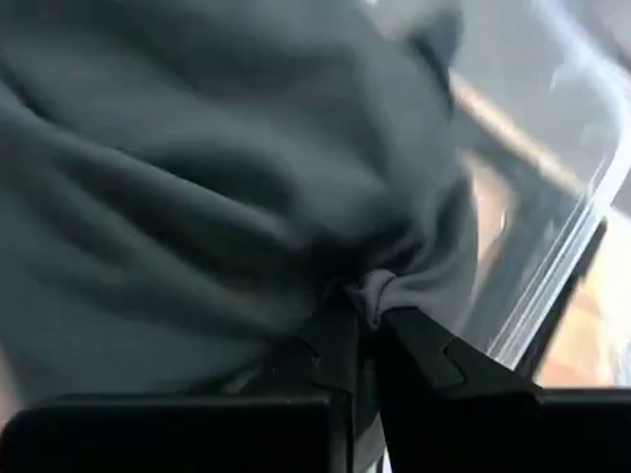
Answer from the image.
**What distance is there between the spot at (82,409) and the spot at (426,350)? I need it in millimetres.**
52 mm.

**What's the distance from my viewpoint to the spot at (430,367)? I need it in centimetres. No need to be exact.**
7 cm.

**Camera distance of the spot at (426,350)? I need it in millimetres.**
70 mm.

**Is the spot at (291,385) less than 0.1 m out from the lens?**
Yep.

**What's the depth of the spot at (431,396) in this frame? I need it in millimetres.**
61 mm.

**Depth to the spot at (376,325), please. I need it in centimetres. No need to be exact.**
9 cm.

